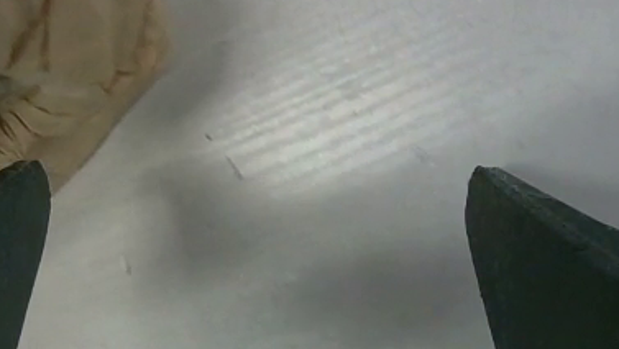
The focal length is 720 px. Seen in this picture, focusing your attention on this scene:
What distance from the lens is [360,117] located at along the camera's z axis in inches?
6.74

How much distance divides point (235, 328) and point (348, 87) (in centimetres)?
6.6

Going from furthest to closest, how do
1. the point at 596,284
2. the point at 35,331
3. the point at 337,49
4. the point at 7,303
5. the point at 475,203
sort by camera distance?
1. the point at 35,331
2. the point at 337,49
3. the point at 475,203
4. the point at 7,303
5. the point at 596,284

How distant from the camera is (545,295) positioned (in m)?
0.113

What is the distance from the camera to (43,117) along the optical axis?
15.1cm

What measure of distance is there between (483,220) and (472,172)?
0.025 m

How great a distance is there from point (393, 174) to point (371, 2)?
41 millimetres

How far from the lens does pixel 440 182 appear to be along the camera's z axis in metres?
0.168

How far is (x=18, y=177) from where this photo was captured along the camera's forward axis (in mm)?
131

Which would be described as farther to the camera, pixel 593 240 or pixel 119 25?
pixel 119 25

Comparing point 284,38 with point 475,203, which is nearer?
point 475,203

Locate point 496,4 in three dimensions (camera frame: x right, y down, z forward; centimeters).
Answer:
(4.3, -3.9, 16.3)

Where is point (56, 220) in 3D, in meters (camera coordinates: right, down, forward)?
(-0.068, 0.012, 0.191)

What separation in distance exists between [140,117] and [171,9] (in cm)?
2.9

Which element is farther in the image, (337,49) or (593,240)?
(337,49)

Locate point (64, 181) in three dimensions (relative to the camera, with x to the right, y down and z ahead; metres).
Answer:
(-0.063, 0.002, 0.183)

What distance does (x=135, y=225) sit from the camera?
0.186m

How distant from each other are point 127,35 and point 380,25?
0.060 meters

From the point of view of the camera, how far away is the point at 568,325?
0.346 feet

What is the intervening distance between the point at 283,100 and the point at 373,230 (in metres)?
0.038

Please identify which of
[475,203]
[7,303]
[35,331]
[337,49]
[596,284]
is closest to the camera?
[596,284]

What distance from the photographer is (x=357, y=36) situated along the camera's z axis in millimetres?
170

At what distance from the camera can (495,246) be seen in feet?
0.449
